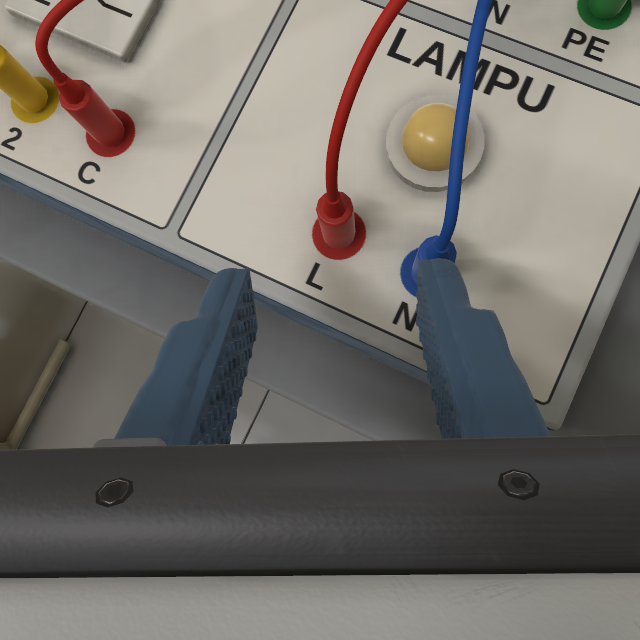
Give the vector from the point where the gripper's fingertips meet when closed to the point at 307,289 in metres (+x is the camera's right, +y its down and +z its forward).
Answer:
(-0.009, -0.005, 0.059)

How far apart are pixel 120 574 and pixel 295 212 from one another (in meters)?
0.179

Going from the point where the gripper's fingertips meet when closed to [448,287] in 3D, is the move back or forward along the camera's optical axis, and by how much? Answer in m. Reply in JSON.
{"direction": "back", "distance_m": 0.023}

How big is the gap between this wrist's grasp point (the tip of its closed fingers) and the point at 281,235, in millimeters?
71

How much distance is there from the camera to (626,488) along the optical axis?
0.221ft

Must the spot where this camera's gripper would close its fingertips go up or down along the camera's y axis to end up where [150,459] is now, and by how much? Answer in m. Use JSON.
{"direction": "down", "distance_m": 0.026}

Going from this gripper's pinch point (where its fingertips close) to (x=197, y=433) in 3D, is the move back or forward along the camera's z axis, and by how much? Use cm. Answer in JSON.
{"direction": "back", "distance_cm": 6.0}

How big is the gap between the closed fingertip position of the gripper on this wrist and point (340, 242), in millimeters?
56

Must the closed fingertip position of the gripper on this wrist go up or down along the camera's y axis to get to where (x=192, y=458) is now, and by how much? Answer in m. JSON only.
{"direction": "down", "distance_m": 0.026}

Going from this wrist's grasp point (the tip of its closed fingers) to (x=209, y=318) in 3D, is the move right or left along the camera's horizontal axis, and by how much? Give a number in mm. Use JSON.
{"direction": "left", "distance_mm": 30}

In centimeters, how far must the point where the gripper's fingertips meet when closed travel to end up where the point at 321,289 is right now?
5.9

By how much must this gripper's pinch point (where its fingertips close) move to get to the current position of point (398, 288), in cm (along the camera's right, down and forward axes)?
(2.6, -0.5, 5.6)

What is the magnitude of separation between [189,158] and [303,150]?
47 millimetres

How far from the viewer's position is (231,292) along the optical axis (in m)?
0.147

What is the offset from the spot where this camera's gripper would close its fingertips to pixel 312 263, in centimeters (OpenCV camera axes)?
(-0.7, -1.5, 6.0)

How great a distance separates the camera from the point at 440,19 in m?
0.234

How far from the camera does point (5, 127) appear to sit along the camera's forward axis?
24.2 cm

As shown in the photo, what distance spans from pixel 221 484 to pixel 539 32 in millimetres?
232

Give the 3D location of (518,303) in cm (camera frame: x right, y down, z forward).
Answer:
(7.5, -0.6, 21.5)

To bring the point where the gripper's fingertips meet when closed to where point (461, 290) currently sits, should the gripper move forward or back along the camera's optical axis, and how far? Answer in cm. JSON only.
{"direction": "back", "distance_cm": 2.4}
